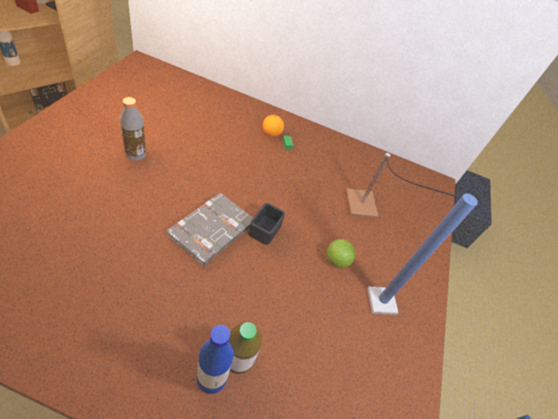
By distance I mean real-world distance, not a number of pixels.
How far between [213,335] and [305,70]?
0.971m

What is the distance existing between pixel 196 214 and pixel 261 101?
23.99 inches

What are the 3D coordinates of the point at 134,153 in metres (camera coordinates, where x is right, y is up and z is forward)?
(-0.409, 0.159, 1.088)

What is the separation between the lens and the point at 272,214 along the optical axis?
104.7 cm

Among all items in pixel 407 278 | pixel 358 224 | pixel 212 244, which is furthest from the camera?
pixel 358 224

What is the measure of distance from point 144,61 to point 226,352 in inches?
47.07

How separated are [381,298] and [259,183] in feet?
1.586

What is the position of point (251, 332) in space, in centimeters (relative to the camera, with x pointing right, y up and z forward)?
(-5.1, -22.6, 69.4)

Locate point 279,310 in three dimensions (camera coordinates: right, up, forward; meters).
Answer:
(0.001, -0.238, 0.893)

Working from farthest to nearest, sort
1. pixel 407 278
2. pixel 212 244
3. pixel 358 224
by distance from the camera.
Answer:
pixel 358 224 → pixel 212 244 → pixel 407 278

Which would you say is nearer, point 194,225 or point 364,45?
point 194,225

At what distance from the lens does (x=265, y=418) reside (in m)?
0.742

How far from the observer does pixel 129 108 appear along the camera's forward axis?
989mm

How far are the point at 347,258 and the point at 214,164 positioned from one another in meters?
0.497

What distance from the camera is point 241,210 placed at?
3.411 feet

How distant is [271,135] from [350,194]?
0.338 meters

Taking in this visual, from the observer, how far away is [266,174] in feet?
3.852

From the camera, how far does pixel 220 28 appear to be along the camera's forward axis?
1284 millimetres

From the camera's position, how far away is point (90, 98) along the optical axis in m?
1.242

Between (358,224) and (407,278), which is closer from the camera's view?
(407,278)

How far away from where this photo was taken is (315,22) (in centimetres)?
115.6

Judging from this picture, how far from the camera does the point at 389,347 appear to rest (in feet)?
2.907
